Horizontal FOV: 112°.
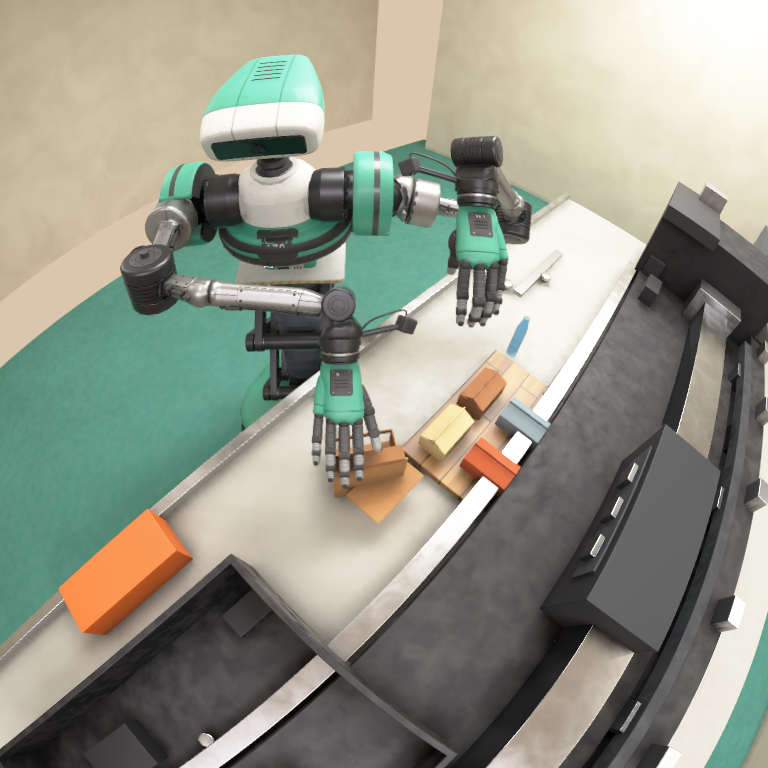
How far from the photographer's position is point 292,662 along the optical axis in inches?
20.71

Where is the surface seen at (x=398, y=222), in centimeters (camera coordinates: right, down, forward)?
(10.4, -115.8, 264.4)

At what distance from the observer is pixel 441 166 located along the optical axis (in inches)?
130.78

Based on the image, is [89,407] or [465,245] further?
[89,407]

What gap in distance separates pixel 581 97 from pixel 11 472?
4.53 m

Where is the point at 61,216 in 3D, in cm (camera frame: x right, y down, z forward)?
(-259.6, -134.9, 218.8)

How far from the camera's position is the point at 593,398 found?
810mm

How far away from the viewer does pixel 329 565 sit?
640 mm

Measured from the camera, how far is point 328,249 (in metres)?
0.83

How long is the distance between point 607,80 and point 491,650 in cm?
344.2

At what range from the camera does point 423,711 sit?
45.1cm

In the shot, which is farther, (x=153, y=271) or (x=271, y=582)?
(x=271, y=582)

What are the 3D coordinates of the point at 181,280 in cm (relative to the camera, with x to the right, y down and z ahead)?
(-31.5, -16.1, 53.9)

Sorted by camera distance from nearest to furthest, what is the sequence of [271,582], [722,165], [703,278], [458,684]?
[458,684], [271,582], [703,278], [722,165]

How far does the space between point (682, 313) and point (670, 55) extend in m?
2.35

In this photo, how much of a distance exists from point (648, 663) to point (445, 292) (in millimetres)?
1022

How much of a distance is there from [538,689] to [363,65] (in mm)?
5090

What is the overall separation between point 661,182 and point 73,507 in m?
4.25

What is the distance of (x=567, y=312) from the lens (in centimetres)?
105.9

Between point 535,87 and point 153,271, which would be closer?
point 153,271

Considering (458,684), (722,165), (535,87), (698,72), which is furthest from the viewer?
(535,87)

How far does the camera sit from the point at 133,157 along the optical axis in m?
2.40

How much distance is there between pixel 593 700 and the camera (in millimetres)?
377
